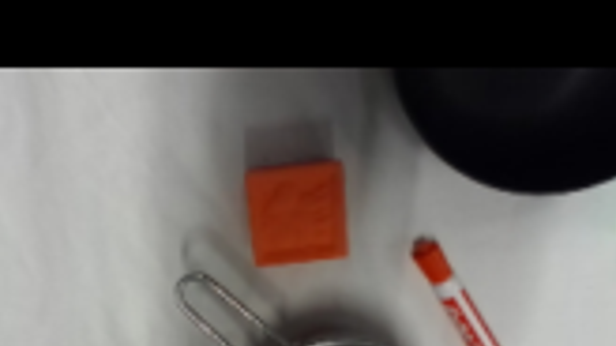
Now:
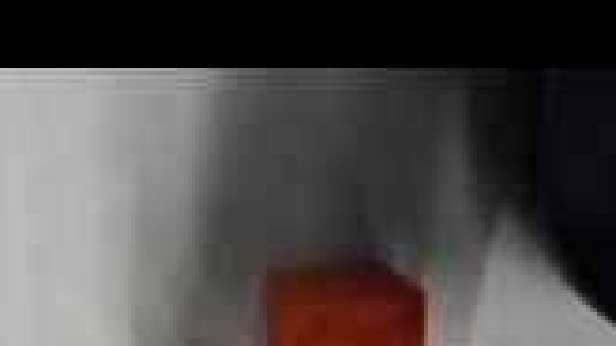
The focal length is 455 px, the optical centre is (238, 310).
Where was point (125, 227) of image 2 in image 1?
[148, 143]
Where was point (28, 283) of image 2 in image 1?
[83, 188]
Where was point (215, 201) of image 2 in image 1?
[208, 120]
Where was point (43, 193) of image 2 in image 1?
[90, 122]
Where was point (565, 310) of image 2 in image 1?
[456, 183]
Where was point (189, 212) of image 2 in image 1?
[191, 129]
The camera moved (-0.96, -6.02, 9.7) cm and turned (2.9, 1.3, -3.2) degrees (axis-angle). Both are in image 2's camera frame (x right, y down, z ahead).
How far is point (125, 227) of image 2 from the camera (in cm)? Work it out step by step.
Same point in image 1: (148, 143)
Lens distortion: small
With the camera's turn undone = (148, 143) rotated by (-2.9, -1.3, 3.2) degrees = (148, 163)
Shift in y = 163 − 227 = -64 px
Pixels from centre = 163 − 310 = -147 px
Depth = (focal length × move down − pixels from centre × move ahead) ÷ shift = (455 × (-6.02) − (-147) × 9.7) ÷ (-64) = (-2739.1 − (-1425.9)) ÷ (-64) = -1313.2 ÷ (-64) = 20.5 cm
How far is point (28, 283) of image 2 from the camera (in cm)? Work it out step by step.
Same point in image 1: (83, 188)
Lens distortion: small
With the camera's turn undone = (83, 188) rotated by (-2.9, -1.3, 3.2) degrees = (80, 203)
Shift in y = 203 − 283 = -80 px
Pixels from centre = 203 − 310 = -107 px
Depth = (focal length × move down − pixels from centre × move ahead) ÷ shift = (455 × (-6.02) − (-107) × 9.7) ÷ (-80) = (-2739.1 − (-1037.9)) ÷ (-80) = -1701.2 ÷ (-80) = 21.3 cm
